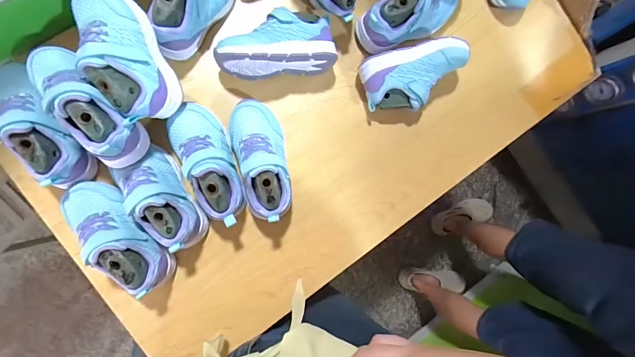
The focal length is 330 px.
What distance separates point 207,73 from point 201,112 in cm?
7.0

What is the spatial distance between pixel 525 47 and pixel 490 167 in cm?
95.9

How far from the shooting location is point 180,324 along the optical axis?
43.4 centimetres

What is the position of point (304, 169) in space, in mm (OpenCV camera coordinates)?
(-18, -13, 464)

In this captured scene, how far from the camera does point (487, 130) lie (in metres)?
0.506

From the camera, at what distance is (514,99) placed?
1.691 feet

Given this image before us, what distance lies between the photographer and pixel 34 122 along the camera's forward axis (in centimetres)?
35.2

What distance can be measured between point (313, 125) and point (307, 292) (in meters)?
0.233

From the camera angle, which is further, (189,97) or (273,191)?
(189,97)

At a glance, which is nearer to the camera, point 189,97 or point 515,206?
point 189,97

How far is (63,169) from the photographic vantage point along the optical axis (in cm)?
36.4

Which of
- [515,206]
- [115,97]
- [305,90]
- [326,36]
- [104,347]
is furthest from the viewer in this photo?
[515,206]

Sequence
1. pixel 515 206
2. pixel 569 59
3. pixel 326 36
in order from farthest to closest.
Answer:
pixel 515 206 > pixel 569 59 > pixel 326 36

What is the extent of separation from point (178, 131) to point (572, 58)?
60.9cm

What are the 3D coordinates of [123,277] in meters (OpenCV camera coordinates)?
(-0.211, 0.107, 0.356)

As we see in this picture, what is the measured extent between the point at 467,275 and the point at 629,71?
33.34 inches

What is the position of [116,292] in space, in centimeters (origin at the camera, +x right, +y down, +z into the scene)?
(-25.9, 14.7, 42.2)

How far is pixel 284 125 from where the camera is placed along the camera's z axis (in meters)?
0.461

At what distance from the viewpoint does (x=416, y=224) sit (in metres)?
1.294

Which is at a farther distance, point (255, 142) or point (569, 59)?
point (569, 59)

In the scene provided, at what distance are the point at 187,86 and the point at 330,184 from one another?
240mm

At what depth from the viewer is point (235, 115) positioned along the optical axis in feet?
1.364

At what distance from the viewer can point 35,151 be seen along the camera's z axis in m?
0.348
